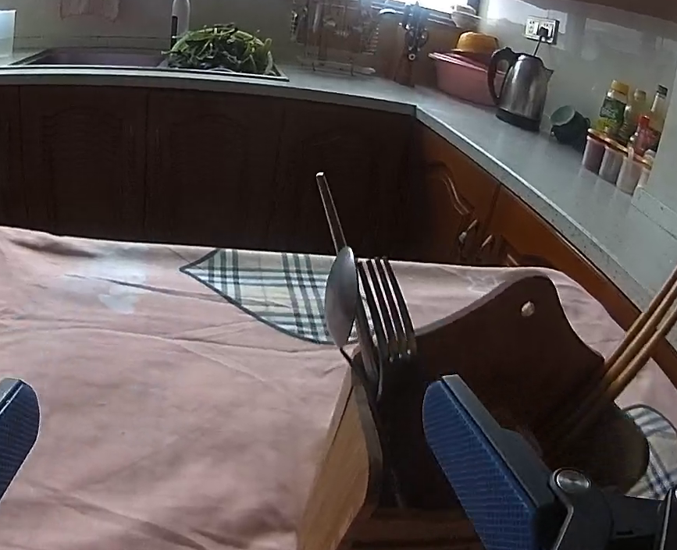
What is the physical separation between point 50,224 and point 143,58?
605 millimetres

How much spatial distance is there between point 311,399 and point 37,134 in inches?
44.67

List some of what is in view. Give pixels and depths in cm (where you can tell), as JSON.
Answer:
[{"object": "pink cloth", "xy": [109, 373], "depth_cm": 32.6}, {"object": "wooden utensil holder", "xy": [359, 482], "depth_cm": 16.6}, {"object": "spoon", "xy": [341, 295], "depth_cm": 18.6}, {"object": "sink", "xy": [94, 57]}, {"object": "fork", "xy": [386, 310], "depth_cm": 19.0}, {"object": "kettle", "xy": [523, 88], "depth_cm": 132.4}]

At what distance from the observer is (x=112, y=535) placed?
0.221 metres

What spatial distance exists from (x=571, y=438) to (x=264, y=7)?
168.8cm

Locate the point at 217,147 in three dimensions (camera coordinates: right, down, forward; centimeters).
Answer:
(-31.2, -33.8, 120.8)

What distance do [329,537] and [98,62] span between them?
1.498 meters

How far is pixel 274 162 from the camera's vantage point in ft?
4.155

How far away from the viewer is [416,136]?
1255 mm

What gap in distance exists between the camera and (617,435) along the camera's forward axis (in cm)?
20.4

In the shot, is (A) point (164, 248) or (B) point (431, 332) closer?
(B) point (431, 332)

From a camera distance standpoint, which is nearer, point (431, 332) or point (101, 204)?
point (431, 332)

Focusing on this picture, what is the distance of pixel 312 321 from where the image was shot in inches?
17.42

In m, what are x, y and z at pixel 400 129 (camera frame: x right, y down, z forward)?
(0.183, -0.393, 1.285)

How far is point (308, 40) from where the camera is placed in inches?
57.20

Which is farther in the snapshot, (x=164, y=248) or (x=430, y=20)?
(x=430, y=20)

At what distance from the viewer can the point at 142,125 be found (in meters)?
1.123

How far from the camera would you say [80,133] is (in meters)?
1.088
